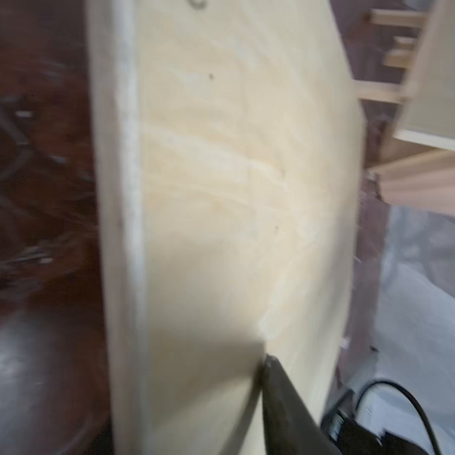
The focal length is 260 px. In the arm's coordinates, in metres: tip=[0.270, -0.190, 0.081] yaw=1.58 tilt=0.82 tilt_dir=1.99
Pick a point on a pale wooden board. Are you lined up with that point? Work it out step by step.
Pale wooden board: at (242, 116)
Spot straight below the gripper: (119, 302)
Gap right in the picture ≈ -0.009 m (as if seen from straight overhead; perspective puts the point's pixel right of the landing spot)
Gap up in the picture ≈ 0.080 m
Picture right, in the arm's axes = (cos(yaw), sin(yaw)) = (cos(1.58), sin(1.58)) = (-0.009, 1.000)
Picture up, in the arm's axes = (-sin(yaw), cos(yaw)) = (-1.000, -0.009)
Move = gap right · picture right + gap up · picture up = -0.009 · (-0.009, 1.000) + 0.080 · (-1.000, -0.009) = (-0.080, -0.010) m
Target = tip + move = (0.270, -0.190) + (-0.080, -0.010) = (0.190, -0.200) m
Distance to move = √((-0.080)² + (-0.010)²) = 0.081 m
Lined up (within 0.02 m)? 0.081 ≥ 0.02, so no
